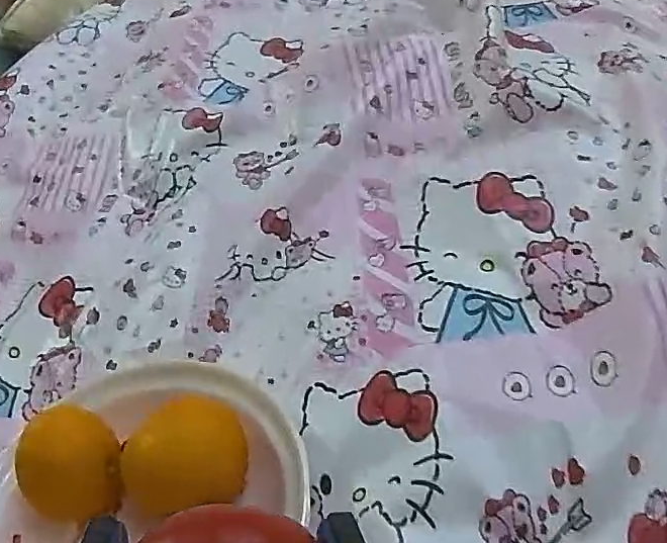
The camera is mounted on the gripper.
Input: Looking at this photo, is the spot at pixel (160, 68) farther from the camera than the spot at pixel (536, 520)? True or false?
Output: True.
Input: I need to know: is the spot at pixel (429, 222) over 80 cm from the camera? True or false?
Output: False.
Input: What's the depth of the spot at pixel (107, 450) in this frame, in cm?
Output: 29.1 cm.
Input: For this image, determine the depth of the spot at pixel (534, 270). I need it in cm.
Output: 33.3 cm.
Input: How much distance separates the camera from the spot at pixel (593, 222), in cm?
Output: 34.1 cm.
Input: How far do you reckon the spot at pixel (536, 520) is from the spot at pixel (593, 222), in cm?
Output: 17.7 cm.
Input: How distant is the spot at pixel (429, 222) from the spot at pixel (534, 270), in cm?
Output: 7.9 cm.
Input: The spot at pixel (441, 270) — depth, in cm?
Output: 35.6 cm.
